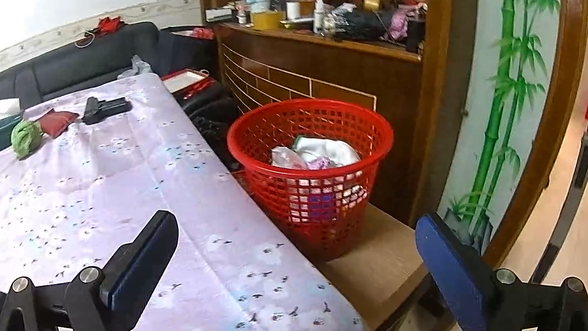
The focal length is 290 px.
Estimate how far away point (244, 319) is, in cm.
17.6
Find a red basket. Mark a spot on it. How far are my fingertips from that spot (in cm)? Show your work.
Where the fingertips would meet: pixel (299, 209), depth ≈ 12.9 cm
Red basket: pixel (316, 207), depth ≈ 32.2 cm
Ahead = object depth - fingertip depth = 32.2 - 12.9 = 19.3 cm
Right of the fingertips ≈ 2.1 cm
Down from the fingertips ≈ 5.2 cm
Total distance = √(ahead² + right² + down²) = √(19.3² + 2.1² + 5.2²) = 20.1 cm
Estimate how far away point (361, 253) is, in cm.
39.1
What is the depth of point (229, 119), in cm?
129.0
